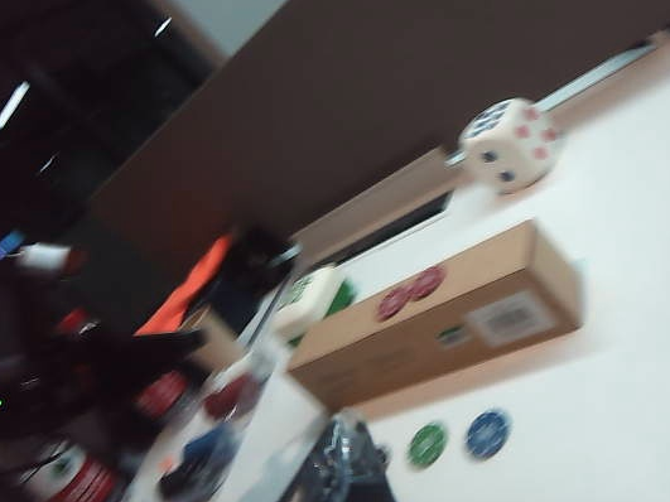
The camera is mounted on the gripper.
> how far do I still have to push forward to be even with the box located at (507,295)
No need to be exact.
About 0.27 m.
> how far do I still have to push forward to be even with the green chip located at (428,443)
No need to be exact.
About 0.22 m.
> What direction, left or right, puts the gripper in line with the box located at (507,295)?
Right.
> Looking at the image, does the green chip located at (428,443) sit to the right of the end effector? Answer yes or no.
Yes.
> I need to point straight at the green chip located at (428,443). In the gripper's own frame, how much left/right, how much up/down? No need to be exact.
0.03 m to the right, 0.31 m down.
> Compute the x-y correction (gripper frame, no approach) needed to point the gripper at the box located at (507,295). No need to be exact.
0.08 m to the right, 0.21 m down.
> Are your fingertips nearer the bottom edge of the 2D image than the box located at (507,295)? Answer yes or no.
Yes.
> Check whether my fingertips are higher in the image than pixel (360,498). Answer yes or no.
Yes.
